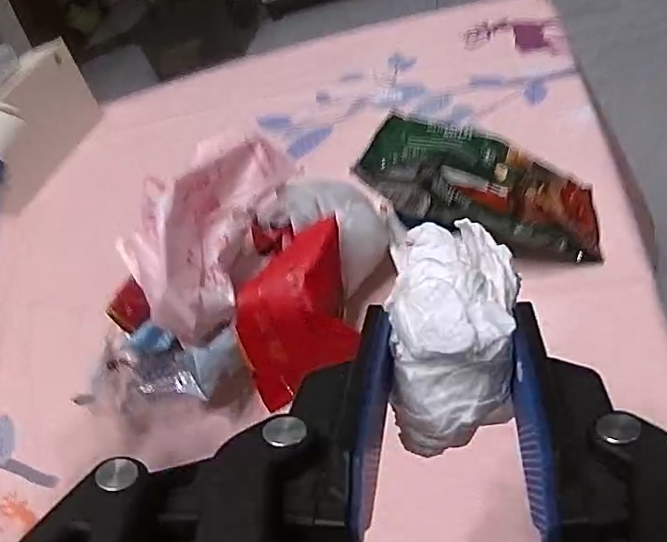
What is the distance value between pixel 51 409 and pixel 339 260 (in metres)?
0.239

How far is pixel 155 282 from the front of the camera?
0.291 metres

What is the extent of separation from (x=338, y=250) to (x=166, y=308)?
3.70 inches

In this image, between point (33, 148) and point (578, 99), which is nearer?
point (578, 99)

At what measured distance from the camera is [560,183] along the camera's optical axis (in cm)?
29.9

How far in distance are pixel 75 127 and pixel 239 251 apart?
46.4 centimetres

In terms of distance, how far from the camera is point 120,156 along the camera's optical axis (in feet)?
1.920

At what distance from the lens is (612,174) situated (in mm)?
318

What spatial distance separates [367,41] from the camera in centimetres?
56.4

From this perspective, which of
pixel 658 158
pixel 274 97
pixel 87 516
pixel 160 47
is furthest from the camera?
pixel 160 47

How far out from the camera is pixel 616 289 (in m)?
0.266

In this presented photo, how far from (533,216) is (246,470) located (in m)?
0.237

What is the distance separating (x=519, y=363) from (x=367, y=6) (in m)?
1.891

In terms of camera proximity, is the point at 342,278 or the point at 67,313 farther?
the point at 67,313

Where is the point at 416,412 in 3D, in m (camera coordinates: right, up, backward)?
(0.016, -0.028, -0.110)

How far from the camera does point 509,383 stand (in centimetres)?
11.1

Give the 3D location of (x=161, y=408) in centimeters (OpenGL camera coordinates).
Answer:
(-10.4, -8.4, -32.6)

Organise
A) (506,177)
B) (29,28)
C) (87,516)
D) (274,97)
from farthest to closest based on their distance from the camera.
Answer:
(29,28) → (274,97) → (506,177) → (87,516)

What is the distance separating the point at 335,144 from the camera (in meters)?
0.447

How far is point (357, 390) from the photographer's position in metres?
0.095

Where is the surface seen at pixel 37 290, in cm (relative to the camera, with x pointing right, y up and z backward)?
(-26.8, -2.7, -46.6)

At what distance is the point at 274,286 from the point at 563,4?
4.778 feet

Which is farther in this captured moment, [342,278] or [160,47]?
[160,47]
